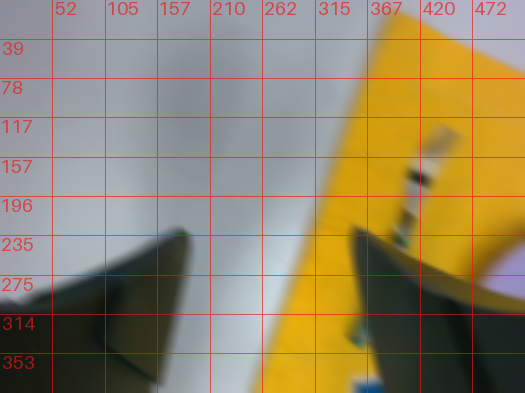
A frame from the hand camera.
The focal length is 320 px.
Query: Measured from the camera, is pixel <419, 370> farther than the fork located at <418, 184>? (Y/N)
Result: N
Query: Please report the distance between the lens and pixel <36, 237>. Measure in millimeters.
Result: 240 millimeters
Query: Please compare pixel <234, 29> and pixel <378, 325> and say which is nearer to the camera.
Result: pixel <378, 325>
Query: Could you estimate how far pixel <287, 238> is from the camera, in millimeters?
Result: 274 millimeters
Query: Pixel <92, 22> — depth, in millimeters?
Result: 223 millimeters
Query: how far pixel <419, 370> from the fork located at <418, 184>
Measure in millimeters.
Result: 233 millimeters
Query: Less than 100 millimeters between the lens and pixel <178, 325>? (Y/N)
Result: N
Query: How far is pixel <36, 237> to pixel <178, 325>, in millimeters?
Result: 131 millimeters
